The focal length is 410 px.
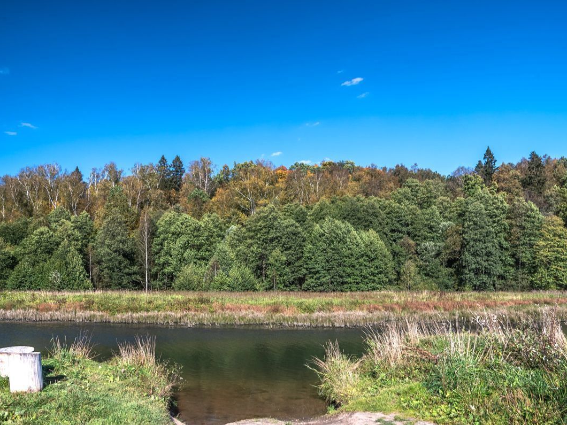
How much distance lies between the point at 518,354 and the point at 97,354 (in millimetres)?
17136

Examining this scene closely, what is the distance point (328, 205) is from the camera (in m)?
59.0

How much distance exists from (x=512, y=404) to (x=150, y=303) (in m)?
29.1

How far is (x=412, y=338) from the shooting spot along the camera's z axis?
48.3 ft

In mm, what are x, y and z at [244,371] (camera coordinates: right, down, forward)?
(-1834, 7460, 19102)

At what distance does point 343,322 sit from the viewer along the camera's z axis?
101 feet

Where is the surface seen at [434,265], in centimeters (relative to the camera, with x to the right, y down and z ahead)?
(1849, 658, 5118)

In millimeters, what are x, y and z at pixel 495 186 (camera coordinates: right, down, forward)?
(33721, -4171, 66964)

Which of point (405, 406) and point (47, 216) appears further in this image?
point (47, 216)

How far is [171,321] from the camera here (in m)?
30.1

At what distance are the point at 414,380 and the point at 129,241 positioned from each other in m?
47.4

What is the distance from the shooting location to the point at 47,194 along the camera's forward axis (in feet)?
226

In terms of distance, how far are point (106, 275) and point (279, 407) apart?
4297 centimetres

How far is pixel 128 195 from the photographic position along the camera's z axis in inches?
2650

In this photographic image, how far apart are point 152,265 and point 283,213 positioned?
64.4 ft

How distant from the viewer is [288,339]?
2650 cm

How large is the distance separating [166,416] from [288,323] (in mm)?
20732

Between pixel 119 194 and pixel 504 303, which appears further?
pixel 119 194

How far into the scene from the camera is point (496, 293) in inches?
1613

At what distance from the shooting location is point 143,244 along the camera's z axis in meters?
53.8

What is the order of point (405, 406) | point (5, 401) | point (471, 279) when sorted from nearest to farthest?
point (5, 401) → point (405, 406) → point (471, 279)

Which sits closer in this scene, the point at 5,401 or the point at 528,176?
the point at 5,401

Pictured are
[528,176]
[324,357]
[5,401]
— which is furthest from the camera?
[528,176]
